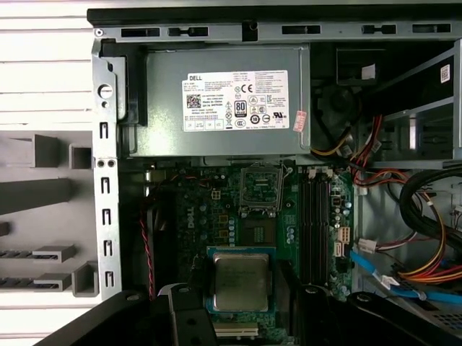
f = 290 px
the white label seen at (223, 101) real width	43 millimeters
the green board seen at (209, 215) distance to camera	355 millimeters
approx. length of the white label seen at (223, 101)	77 millimeters
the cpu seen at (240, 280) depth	157 millimeters
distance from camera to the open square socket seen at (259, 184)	353 millimeters
